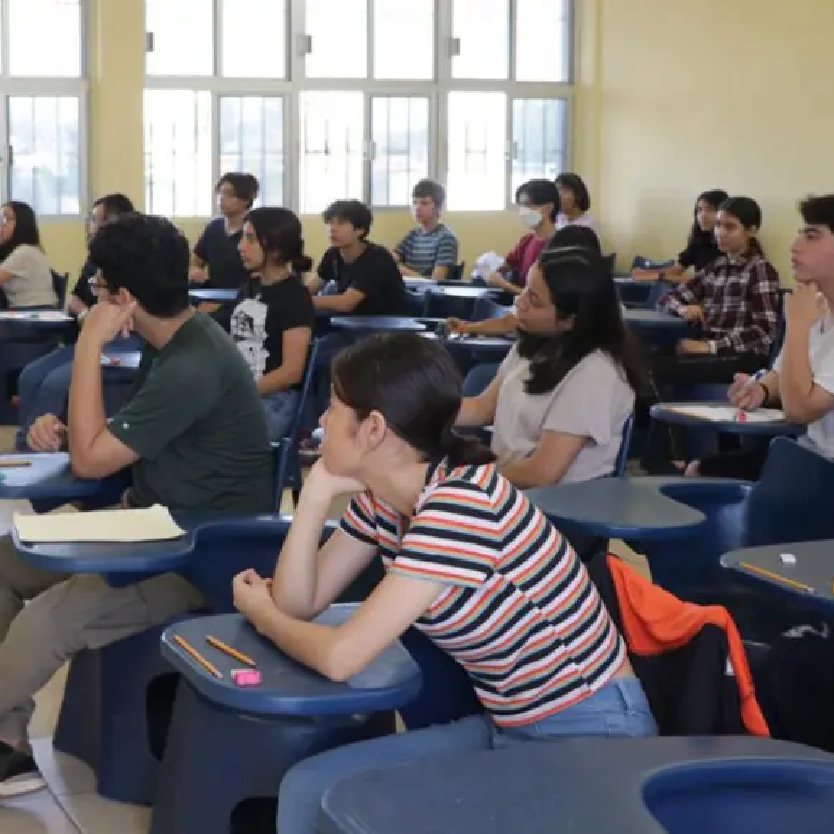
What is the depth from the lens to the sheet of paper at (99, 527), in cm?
260.0
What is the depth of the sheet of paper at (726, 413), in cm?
382.2
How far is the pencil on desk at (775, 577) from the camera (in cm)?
221.4
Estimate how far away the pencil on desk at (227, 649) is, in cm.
197.8
